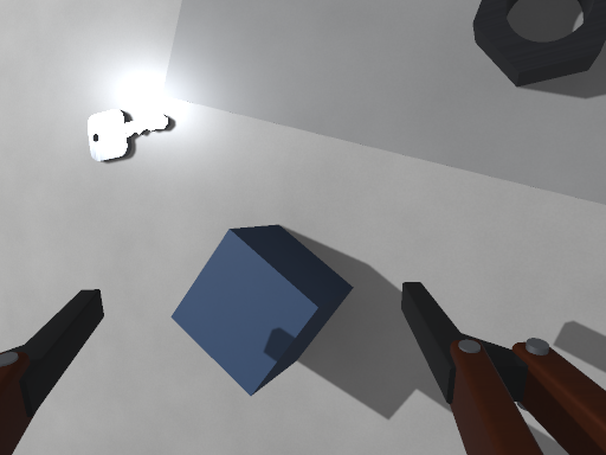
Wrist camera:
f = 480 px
[request] lateral offset of the key located at [118, 133] from the gripper fingers, in inches? Round it. Answer in JSON. Count right as positive.
[reply] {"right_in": -3}
[request] Is the block located at [259, 303] positioned less than 2 inches from the arm's fingertips? Answer in JSON.
[reply] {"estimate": true}
[request] how far in front of the tool tip is the nut located at [536, 56], along the approach
In inches, please. Round it. Answer in JSON.
[reply] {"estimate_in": 1}
[request] The point at [296, 43]: offset from the fingertips, in the hand frame, in inches? Round it. Answer in JSON. Use signs: + is right and down and forward.
[reply] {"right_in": 1, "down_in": -3, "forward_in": 3}
[request] The key located at [118, 133]: still ahead of the fingertips after they advance 8 inches in the direction they face? Answer in JSON.
[reply] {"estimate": false}
[request] Q: lateral offset of the nut located at [536, 56] from the end effector's fingertips. In inches, please. Round it. Answer in JSON. Count right as positive.
[reply] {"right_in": 3}
[request] Which direction, left or right, aligns the end effector with the point at [343, 261]? Answer in JSON.
[reply] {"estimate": "right"}
[request] The point at [122, 96]: left or right of the hand? Answer in JSON.
[reply] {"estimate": "left"}
